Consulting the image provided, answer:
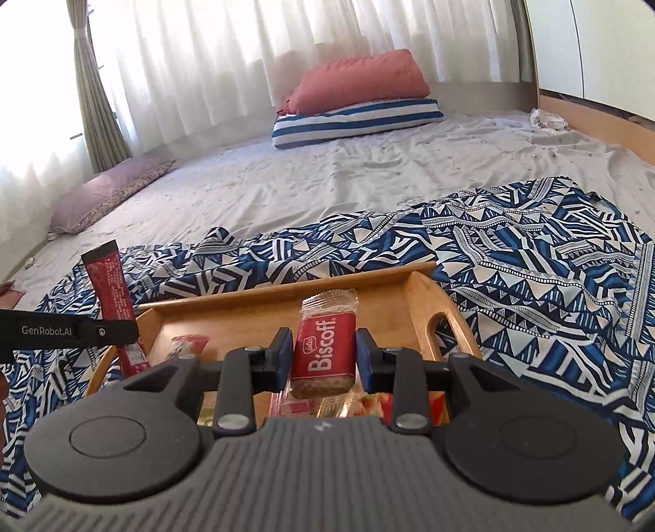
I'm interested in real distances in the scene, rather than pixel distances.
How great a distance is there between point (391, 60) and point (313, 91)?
0.336 metres

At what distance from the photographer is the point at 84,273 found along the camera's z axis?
56.3 cm

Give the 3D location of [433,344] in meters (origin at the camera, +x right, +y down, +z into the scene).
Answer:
(0.093, 0.071, 0.243)

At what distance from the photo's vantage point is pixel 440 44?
1081 mm

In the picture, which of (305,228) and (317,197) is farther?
(317,197)

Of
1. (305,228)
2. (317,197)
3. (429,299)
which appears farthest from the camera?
(317,197)

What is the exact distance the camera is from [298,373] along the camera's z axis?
11.7 centimetres

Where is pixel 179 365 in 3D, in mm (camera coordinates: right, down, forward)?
(-42, 30, 77)

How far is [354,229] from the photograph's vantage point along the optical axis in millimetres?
456

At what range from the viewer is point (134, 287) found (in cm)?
39.4

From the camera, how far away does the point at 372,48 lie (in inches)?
45.61

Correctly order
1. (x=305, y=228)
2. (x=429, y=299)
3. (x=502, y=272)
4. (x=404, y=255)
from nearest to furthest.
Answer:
1. (x=429, y=299)
2. (x=502, y=272)
3. (x=404, y=255)
4. (x=305, y=228)

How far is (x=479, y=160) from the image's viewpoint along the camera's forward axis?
0.624 metres

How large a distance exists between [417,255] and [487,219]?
13.8cm

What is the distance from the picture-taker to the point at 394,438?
0.051 metres

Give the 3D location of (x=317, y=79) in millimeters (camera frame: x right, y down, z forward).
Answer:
(-29, -704, 1031)

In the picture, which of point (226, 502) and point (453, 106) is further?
point (453, 106)

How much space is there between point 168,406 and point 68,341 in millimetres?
117

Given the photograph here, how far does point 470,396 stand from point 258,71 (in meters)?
1.532

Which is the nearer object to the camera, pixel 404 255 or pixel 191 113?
pixel 404 255

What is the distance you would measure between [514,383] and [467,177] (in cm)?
57.3

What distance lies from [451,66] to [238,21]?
103.3cm

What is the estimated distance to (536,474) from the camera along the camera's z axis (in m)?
0.034
